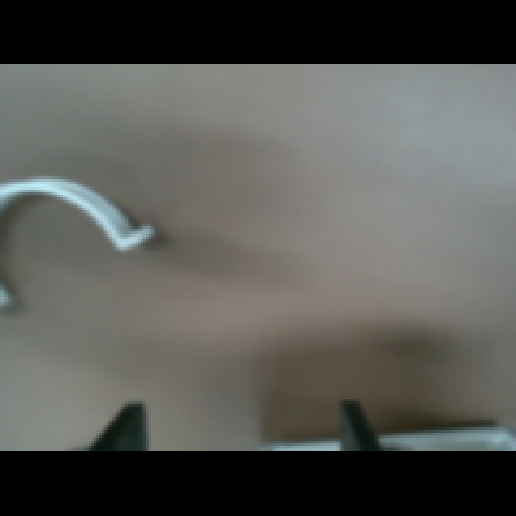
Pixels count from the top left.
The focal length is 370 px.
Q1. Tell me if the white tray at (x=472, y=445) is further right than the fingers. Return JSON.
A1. {"estimate": true}

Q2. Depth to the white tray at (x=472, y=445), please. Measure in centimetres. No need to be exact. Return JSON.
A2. {"estimate_cm": 38}

